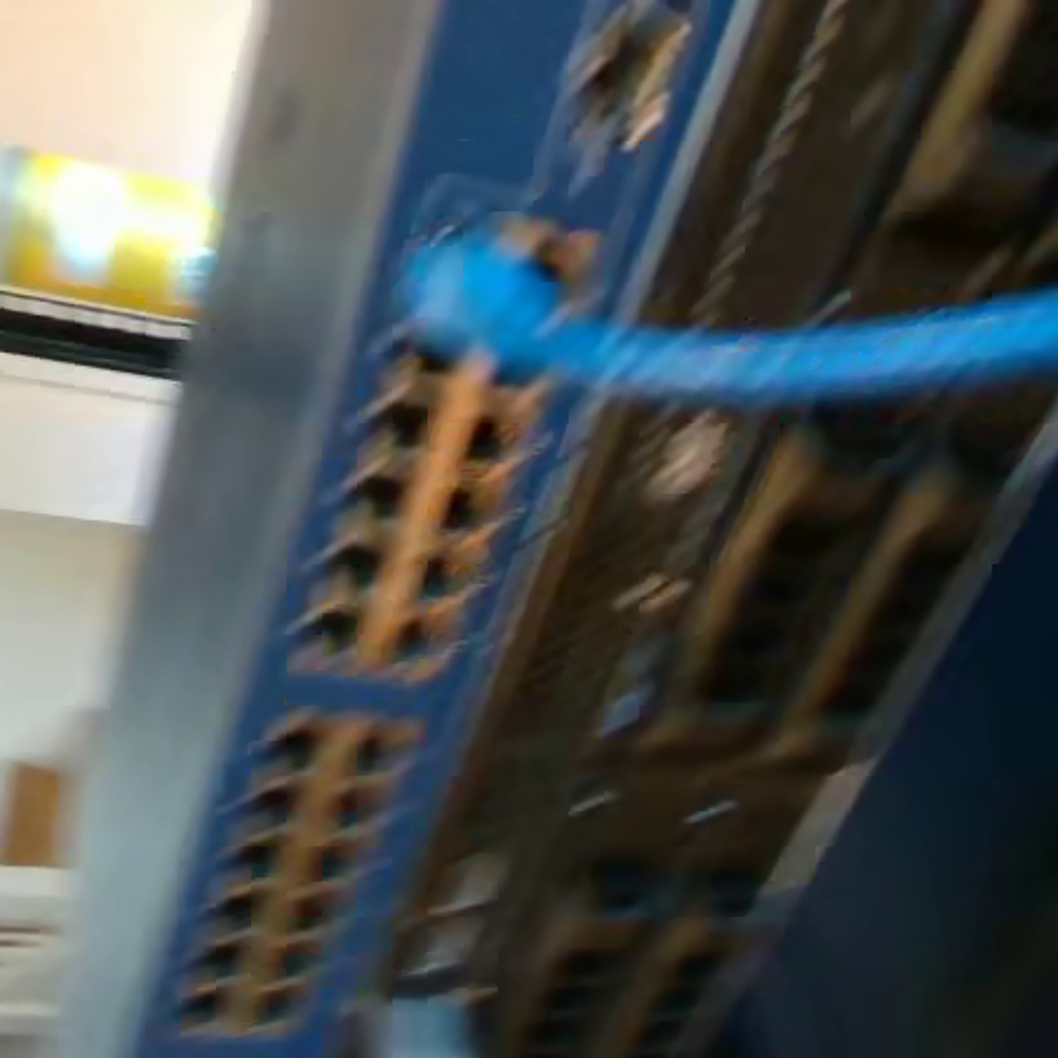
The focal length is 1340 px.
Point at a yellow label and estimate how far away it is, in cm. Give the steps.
Position in the image: (111, 236)
Endpoints: (98, 301), (124, 173)
Size in the image = √((124 − 98)² + (301 − 173)²) = 131 px
Physical size ≈ 6.3 cm
Depth = focal length × physical size ÷ size in the image = 1340 × 6.3 ÷ 131 = 64.4 cm
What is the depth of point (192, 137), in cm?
228.6
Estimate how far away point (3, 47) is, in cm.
217.8
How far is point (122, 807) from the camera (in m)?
0.359
